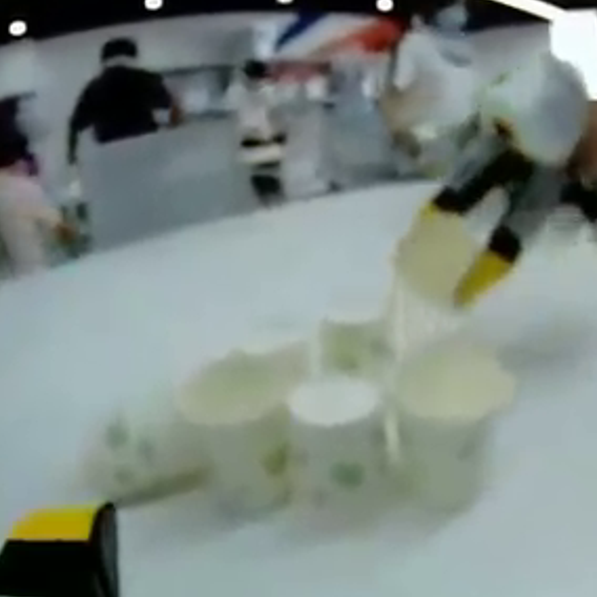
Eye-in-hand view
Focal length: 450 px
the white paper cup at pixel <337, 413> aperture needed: 5.2 centimeters
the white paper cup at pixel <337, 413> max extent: 7.9 centimeters
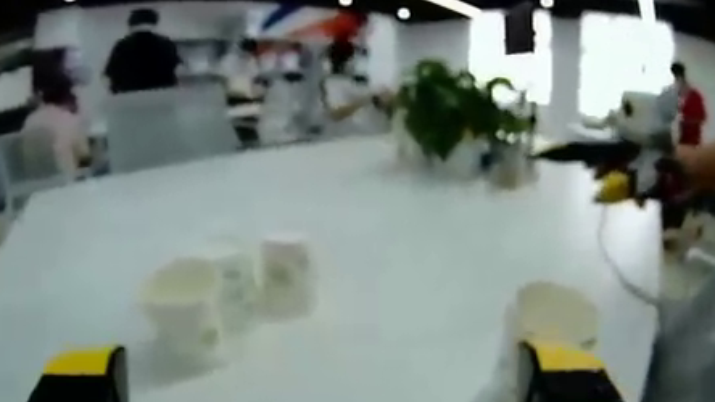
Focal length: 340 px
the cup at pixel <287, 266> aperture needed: 5.2 centimeters
